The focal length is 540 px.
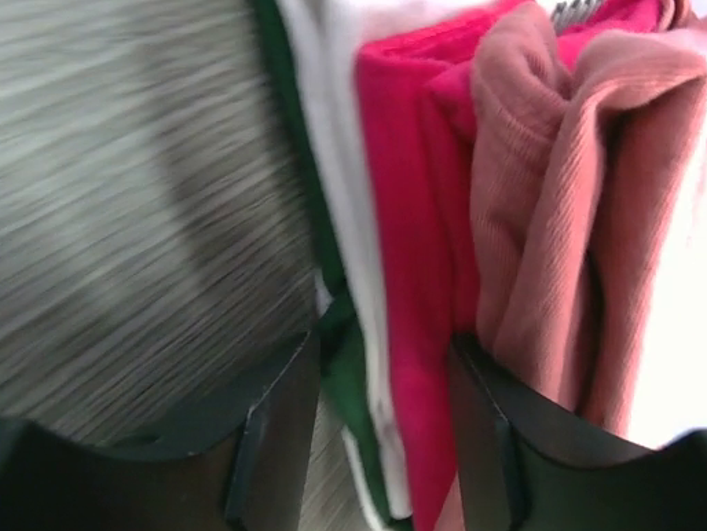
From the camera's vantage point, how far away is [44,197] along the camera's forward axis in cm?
9.3

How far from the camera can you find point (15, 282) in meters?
0.091

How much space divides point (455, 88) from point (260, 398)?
72mm

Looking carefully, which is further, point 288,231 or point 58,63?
point 288,231

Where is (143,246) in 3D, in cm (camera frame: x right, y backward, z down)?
(-4.1, -10.9, -0.4)

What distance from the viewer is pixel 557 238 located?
10.0cm

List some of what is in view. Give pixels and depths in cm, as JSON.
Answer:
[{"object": "salmon-red t-shirt", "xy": [566, 204], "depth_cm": 9.8}]

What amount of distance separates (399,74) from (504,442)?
0.248ft

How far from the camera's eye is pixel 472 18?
0.439 feet

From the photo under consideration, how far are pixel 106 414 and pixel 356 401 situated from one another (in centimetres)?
7.2

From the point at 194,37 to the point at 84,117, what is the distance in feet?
0.093

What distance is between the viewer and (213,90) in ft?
0.378

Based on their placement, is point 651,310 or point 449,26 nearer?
point 651,310

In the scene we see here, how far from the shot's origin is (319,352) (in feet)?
0.474

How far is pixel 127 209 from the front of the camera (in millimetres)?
105

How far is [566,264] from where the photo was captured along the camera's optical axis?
4.01 inches

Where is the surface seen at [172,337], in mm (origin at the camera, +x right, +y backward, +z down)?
(-39, -118, 16)

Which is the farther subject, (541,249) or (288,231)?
(288,231)
